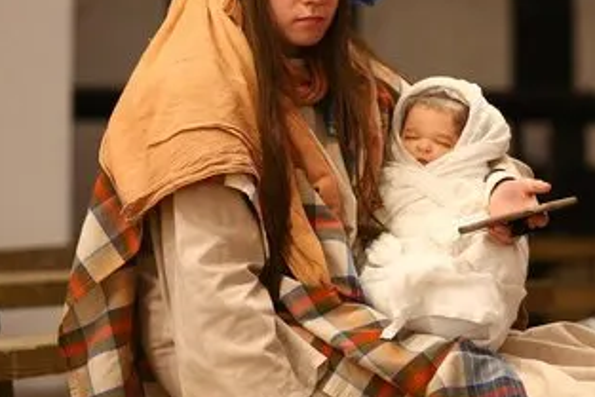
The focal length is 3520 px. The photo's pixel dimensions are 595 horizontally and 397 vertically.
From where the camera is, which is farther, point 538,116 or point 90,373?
point 538,116

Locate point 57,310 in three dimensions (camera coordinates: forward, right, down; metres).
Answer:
(9.32, -0.63, 0.30)

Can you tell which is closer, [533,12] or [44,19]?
[44,19]

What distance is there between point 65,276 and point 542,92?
6248mm

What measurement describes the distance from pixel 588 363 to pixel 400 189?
38 centimetres

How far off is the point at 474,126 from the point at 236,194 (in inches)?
19.8

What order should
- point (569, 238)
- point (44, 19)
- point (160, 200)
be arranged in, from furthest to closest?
point (569, 238) → point (44, 19) → point (160, 200)

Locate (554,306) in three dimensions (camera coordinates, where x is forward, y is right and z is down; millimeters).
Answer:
(9146, 667, 282)

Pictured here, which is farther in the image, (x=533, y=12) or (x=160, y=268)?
(x=533, y=12)

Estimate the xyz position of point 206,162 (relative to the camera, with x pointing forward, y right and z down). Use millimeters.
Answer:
(4760, -123, -49)

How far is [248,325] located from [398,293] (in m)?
0.28

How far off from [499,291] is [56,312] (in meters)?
4.46

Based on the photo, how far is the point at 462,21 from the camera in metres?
13.7

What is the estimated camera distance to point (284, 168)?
4.99 metres

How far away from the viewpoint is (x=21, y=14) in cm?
928

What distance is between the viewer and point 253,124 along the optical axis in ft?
16.2

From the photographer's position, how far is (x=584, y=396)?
191 inches

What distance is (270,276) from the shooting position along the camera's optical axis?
5031mm

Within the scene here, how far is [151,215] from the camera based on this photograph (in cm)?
493

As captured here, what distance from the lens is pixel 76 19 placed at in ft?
44.1

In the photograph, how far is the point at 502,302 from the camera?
501cm

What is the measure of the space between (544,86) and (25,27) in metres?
4.34

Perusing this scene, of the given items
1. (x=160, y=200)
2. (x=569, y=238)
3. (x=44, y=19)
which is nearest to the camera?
(x=160, y=200)
